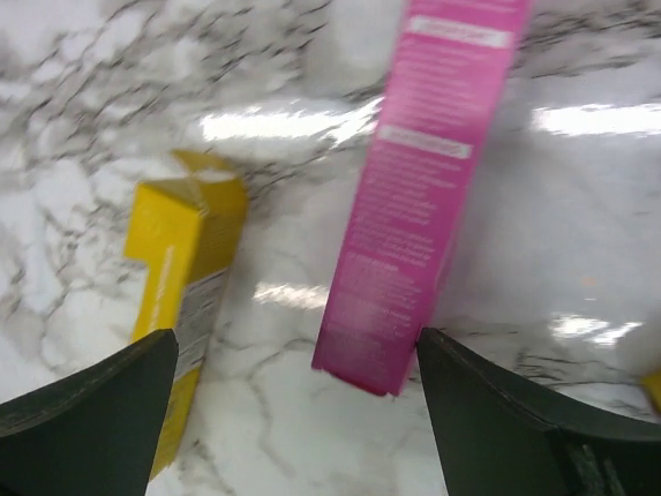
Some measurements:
Query: In gripper-forward terms, how far away is the yellow carton at (186, 219) from the tips?
A) 1.3 inches B) 1.8 inches
Result: B
Query: Q: lateral offset of the long magenta-pink carton at (457, 45) from the end effector's fingertips.
A) right by 1.8 inches B) left by 1.8 inches
Result: A
Query: Side of the yellow carton at (186, 219) with respect to the end effector: left or right?
A) left B) right
Result: A
